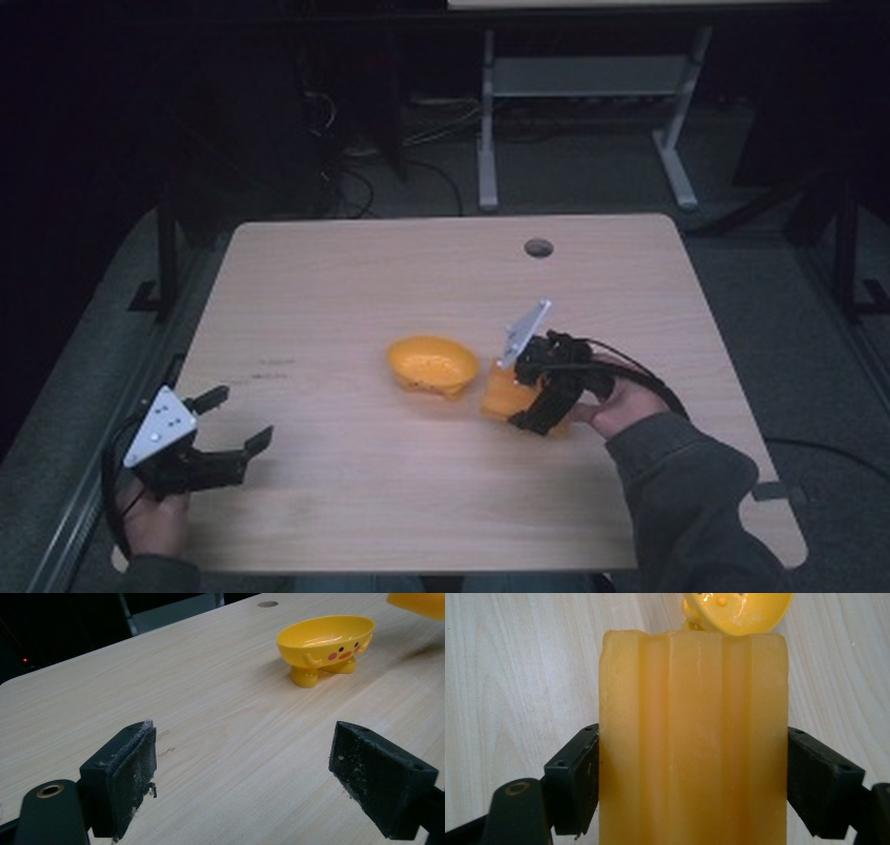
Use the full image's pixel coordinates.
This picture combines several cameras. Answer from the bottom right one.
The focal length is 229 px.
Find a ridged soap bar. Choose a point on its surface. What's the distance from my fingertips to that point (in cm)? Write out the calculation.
Where the fingertips would meet: at (684, 736), depth ≈ 11.2 cm
Ridged soap bar: at (695, 739), depth ≈ 7.6 cm
Ahead = object depth - fingertip depth = 7.6 - 11.2 = -3.6 cm
Right of the fingertips ≈ 0.1 cm
Down from the fingertips ≈ -0.2 cm
Distance = sqrt(ahead^2 + right^2 + down^2) = sqrt((-3.6)^2 + 0.1^2 + (-0.2)^2) = 3.6 cm
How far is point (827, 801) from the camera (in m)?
0.065
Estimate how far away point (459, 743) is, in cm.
15.6
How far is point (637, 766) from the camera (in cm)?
7.9
